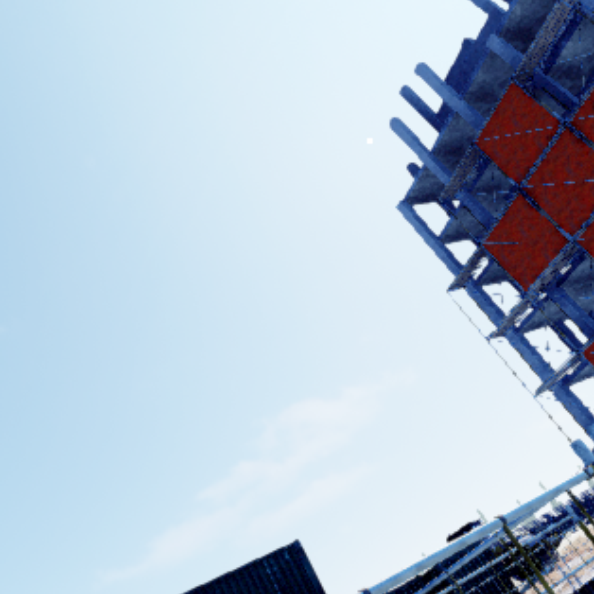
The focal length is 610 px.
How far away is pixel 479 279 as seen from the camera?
38.3 m

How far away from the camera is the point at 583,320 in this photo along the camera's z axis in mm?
32637

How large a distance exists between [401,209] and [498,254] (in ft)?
32.9

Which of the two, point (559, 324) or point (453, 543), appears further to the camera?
point (559, 324)

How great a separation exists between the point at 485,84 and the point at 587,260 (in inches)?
488

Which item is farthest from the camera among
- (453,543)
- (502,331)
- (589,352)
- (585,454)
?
(502,331)

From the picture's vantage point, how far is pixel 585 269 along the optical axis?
33.7 metres

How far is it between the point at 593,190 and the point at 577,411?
12.4 meters

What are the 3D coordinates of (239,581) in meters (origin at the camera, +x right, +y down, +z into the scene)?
(-1.80, 8.83, 18.53)

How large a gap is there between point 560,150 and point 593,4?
6.96 meters

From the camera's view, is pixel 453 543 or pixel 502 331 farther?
pixel 502 331

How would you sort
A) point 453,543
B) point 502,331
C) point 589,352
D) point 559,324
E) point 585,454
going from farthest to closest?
point 559,324 → point 502,331 → point 589,352 → point 585,454 → point 453,543

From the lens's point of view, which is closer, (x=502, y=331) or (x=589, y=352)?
(x=589, y=352)

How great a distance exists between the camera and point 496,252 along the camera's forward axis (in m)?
34.2

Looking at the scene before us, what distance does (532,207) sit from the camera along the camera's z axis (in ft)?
104

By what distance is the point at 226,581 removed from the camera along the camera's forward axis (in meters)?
18.5

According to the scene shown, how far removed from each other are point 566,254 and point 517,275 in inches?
109

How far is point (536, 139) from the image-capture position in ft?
102

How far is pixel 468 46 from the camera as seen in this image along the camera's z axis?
45.3 metres

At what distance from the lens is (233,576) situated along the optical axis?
18638 millimetres

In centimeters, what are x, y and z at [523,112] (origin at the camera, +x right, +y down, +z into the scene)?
(1152, -938, 3139)

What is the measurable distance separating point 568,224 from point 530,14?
42.0 ft

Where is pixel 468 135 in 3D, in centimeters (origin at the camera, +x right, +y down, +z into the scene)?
(1118, -1055, 4017)
